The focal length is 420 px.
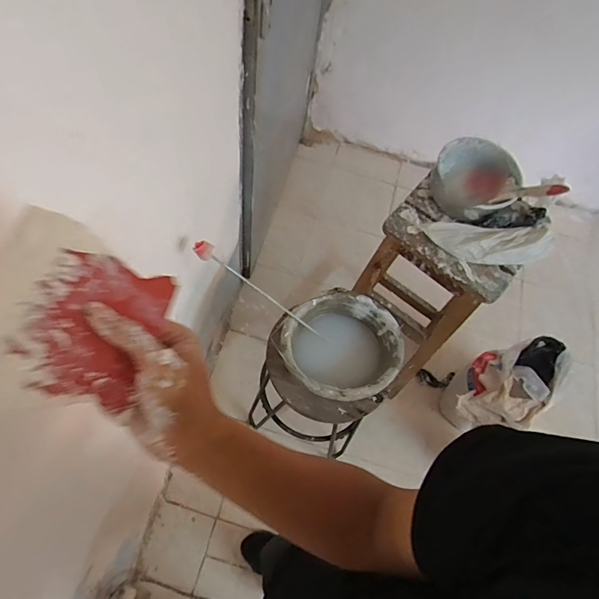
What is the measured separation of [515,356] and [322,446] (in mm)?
623

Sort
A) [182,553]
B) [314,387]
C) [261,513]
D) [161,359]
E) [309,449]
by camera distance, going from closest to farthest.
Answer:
[161,359], [261,513], [314,387], [182,553], [309,449]

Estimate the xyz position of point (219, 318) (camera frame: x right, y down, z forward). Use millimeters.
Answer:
(-265, 66, 1380)

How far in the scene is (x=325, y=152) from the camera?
182.8cm

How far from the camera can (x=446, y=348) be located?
150.0cm

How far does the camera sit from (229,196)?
1.016 meters

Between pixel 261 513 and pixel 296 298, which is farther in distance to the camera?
pixel 296 298

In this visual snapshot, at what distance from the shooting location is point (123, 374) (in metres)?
0.270

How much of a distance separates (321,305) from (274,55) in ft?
3.374

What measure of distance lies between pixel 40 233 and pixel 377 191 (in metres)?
1.676

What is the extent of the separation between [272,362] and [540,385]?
0.765 meters

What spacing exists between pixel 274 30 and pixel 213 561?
1662mm

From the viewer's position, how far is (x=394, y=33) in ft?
4.760

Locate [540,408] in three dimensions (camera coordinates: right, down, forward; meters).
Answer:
(0.662, 0.303, 1.163)

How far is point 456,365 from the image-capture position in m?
1.493

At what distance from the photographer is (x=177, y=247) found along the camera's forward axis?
30.64 inches

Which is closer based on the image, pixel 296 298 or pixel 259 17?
pixel 259 17

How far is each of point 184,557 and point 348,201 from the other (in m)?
1.399

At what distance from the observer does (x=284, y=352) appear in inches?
33.56

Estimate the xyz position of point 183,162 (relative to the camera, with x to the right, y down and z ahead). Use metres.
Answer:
(-0.205, -0.241, 0.749)

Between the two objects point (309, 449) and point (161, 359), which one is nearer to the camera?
point (161, 359)

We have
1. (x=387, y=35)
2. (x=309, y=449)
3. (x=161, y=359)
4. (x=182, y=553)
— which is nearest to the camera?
(x=161, y=359)

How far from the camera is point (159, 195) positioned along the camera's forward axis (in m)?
0.723
